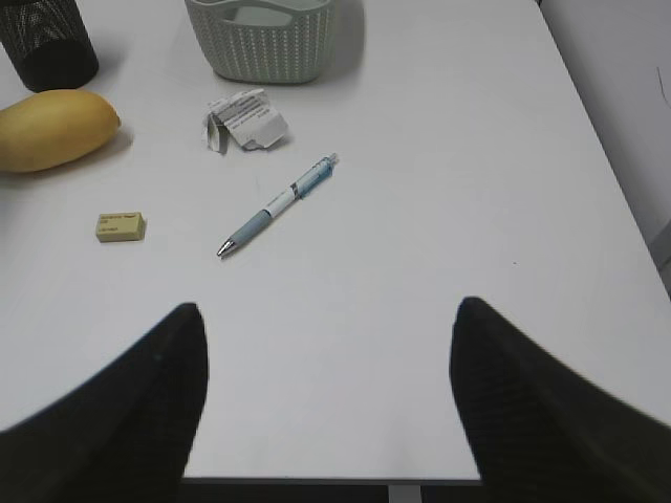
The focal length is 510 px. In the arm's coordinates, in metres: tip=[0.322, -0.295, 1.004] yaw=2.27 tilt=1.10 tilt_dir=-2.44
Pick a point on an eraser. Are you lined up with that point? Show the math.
Eraser: at (121, 226)
Where the gripper would land if lowered vertically: below the image
Gap right in the image ≈ -0.161 m
Gap up in the image ≈ 0.203 m
Image right, in the arm's axes = (cos(yaw), sin(yaw)) = (cos(2.27), sin(2.27)) = (-0.644, 0.765)
Image up, in the arm's axes = (-sin(yaw), cos(yaw)) = (-0.765, -0.644)
Move = gap right × image right + gap up × image up = -0.161 × (-0.644, 0.765) + 0.203 × (-0.765, -0.644) = (-0.052, -0.254) m
Target = tip + move = (0.322, -0.295) + (-0.052, -0.254) = (0.270, -0.549) m
Length of the move = √((-0.052)² + (-0.254)²) = 0.259 m
Lined up (within 0.02 m)? 0.259 ≥ 0.02, so no
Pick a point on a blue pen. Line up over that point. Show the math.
Blue pen: at (278, 204)
Where the gripper would land if lowered vertically: below the image
Gap right in the image ≈ -0.040 m
Gap up in the image ≈ 0.227 m
Image right, in the arm's axes = (cos(yaw), sin(yaw)) = (cos(2.27), sin(2.27)) = (-0.644, 0.765)
Image up, in the arm's axes = (-sin(yaw), cos(yaw)) = (-0.765, -0.644)
Move = gap right × image right + gap up × image up = -0.040 × (-0.644, 0.765) + 0.227 × (-0.765, -0.644) = (-0.148, -0.177) m
Target = tip + move = (0.322, -0.295) + (-0.148, -0.177) = (0.174, -0.472) m
Length of the move = √((-0.148)² + (-0.177)²) = 0.231 m
Already lined up (within 0.02 m)? 0.231 ≥ 0.02, so no
